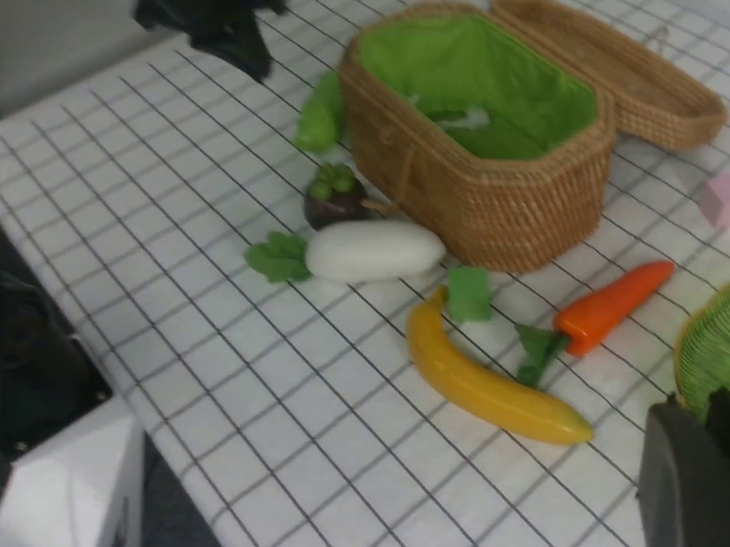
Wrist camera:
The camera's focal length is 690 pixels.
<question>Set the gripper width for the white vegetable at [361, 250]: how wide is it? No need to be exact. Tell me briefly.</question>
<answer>Measured across, the white vegetable at [361, 250] comes to 6 cm.</answer>
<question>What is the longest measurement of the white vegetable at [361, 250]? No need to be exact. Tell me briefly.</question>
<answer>The object referred to as the white vegetable at [361, 250] is roughly 13 cm long.</answer>
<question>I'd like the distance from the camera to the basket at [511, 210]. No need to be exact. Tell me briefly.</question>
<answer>The camera sees the basket at [511, 210] at a depth of 59 cm.</answer>
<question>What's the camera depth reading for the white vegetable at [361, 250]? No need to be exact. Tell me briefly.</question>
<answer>The white vegetable at [361, 250] lies at roughly 62 cm from the camera.</answer>
